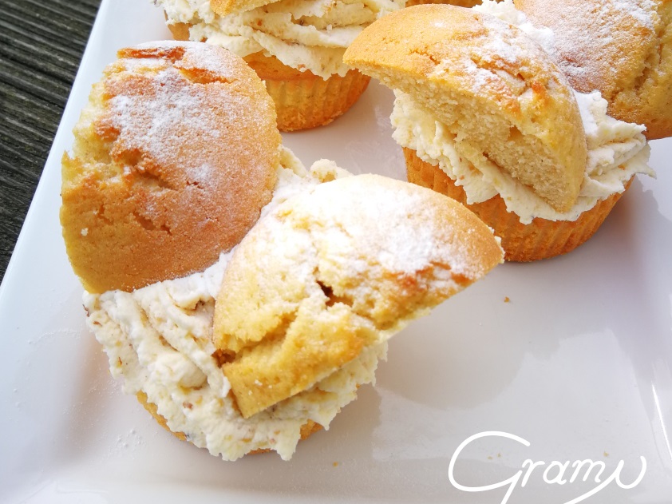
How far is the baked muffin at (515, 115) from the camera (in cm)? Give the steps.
Edges: (374, 23), (598, 229)
Actual size ≈ 9.0 cm
Size in the image = sqrt((598 - 374)^2 + (229 - 23)^2) = 304 px
Focal length ≈ 830 px
Distance = focal length * actual size / size in the image = 830 * 9.0 / 304 = 24.6 cm
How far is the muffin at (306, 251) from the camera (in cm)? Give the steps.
Edges: (121, 50), (471, 285)
Actual size ≈ 10.3 cm
Size in the image = sqrt((471 - 121)^2 + (285 - 50)^2) = 422 px
Distance = focal length * actual size / size in the image = 830 * 10.3 / 422 = 20.3 cm
